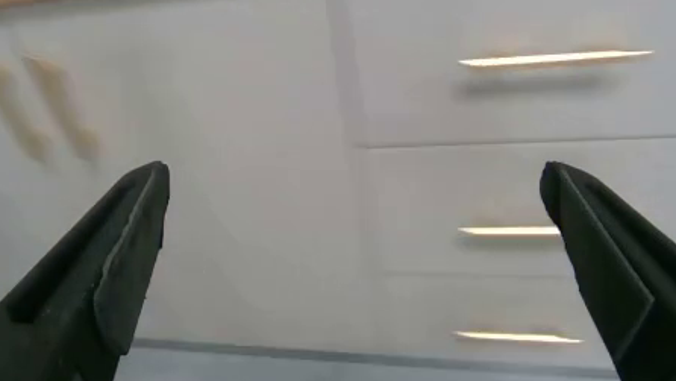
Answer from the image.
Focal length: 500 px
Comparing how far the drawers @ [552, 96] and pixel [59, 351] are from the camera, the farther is the drawers @ [552, 96].
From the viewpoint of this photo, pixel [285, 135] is 24 inches away.
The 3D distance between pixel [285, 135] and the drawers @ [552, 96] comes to 12 inches.
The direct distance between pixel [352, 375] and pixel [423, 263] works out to 13 inches.
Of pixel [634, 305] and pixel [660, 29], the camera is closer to pixel [634, 305].
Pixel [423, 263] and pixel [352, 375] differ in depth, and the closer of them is pixel [423, 263].
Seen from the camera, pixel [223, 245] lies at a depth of 30 inches.
